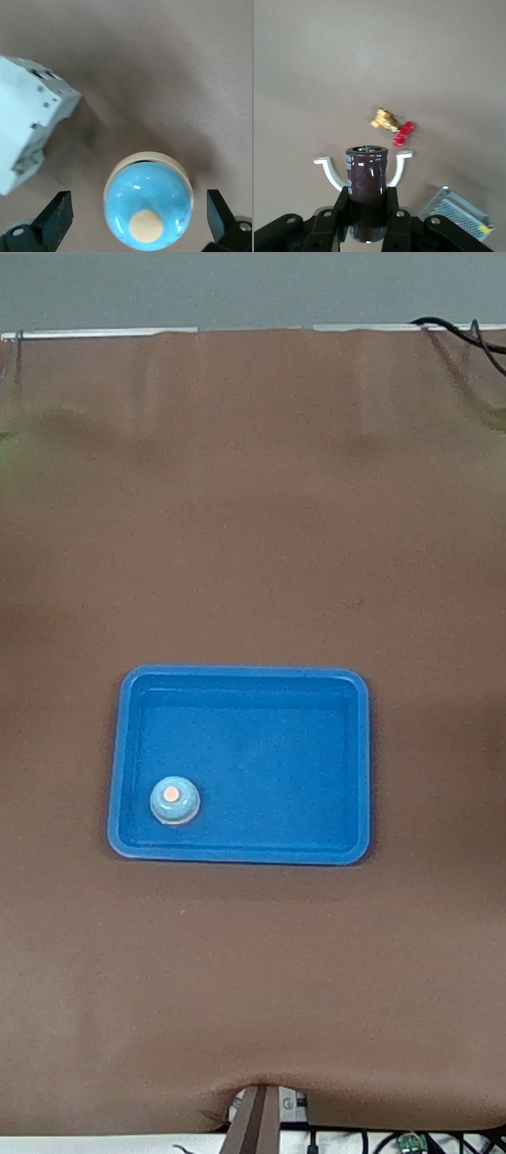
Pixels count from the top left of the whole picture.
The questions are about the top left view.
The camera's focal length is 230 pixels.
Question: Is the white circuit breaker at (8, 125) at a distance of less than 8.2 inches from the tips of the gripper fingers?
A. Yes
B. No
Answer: A.

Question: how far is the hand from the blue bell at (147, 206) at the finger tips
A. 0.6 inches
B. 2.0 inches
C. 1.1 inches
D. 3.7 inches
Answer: C.

